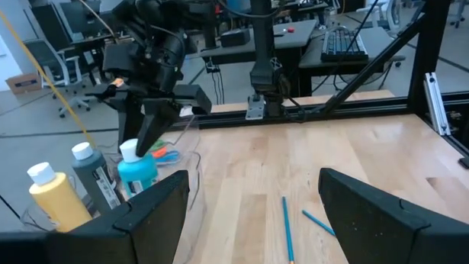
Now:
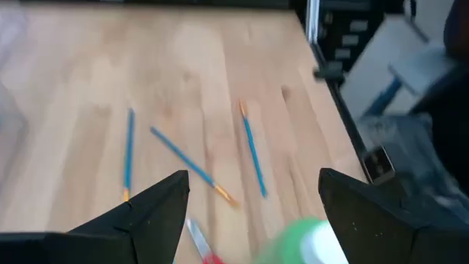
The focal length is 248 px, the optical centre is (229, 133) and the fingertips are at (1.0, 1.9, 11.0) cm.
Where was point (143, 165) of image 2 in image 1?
[302, 242]
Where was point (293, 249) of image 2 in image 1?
out of view
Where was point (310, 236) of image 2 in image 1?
out of view
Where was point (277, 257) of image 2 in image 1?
out of view
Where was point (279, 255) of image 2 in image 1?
out of view
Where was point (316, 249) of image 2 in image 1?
out of view
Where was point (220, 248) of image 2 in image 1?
out of view
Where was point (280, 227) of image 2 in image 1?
out of view
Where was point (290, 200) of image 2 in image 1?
out of view
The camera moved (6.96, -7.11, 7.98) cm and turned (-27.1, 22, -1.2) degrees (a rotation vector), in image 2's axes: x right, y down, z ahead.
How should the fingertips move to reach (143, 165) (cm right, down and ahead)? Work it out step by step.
Same point in image 1: (302, 242)
Lens distortion: small
With the camera's turn undone = (302, 242) rotated by (27.1, -22, 1.2) degrees = (200, 116)
Parallax in x = 200 - 143 = 57 px
Pixels from centre = 200 - 229 = -29 px
Depth = (focal length * move right - pixels from centre * move ahead) / parallax = (248 * 6.96 - (-29) * 7.98) / 57 = (1726.08 - (-231.42)) / 57 = 1957.5 / 57 = 34.3 cm
Right of the camera = (x - centre x) * depth / focal length = (143 - 229) * 34.3 / 248 = -11.9 cm
Down from the camera = (y - centre y) * depth / focal length = (165 - 133) * 34.3 / 248 = 4.4 cm
Offset = (right, down, depth) - fingertips = (-11.9, 4.4, 34.3) - (1.0, 1.9, 11.0) = (-12.9, 2.5, 23.3) cm
Between the fingers? no
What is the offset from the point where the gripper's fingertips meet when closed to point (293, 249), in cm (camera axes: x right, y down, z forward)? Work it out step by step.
Same point in image 1: out of view, so can't triangulate
Depth by eye ~ 16.7 cm
Right of the camera = (x - centre x) * depth / focal length = (293 - 229) * 16.7 / 248 = 4.3 cm
Down from the camera = (y - centre y) * depth / focal length = (249 - 133) * 16.7 / 248 = 7.8 cm
Offset = (right, down, depth) - fingertips = (4.3, 7.8, 16.7) - (1.0, 1.9, 11.0) = (3.3, 5.9, 5.7) cm
Between the fingers? no
